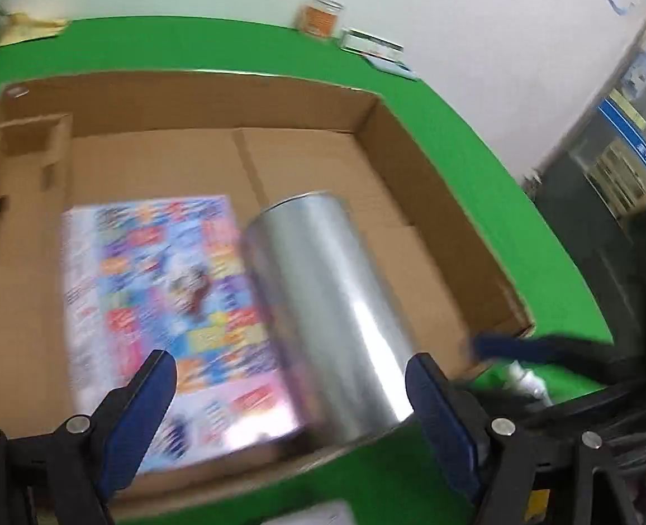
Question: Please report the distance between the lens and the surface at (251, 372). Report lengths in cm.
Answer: 19.1

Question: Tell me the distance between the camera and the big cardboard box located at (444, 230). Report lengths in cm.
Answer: 35.8

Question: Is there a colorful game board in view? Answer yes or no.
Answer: Yes

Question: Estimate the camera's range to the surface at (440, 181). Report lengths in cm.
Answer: 36.0

